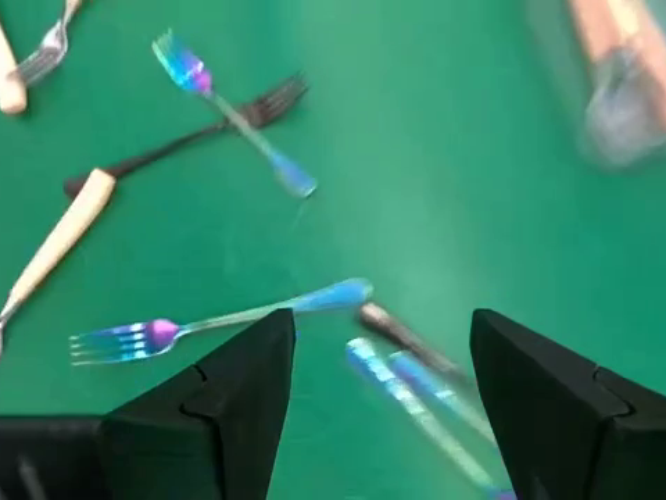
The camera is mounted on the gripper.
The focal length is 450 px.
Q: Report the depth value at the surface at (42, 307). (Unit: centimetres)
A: 33.7
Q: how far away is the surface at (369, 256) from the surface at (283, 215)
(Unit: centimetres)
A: 7.4
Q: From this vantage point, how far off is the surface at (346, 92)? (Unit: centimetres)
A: 37.8
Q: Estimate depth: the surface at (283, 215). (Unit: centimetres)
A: 35.1
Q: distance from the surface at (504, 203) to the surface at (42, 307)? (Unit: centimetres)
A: 36.1
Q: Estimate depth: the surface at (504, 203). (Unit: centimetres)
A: 35.0
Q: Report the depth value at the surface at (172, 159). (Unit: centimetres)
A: 36.5
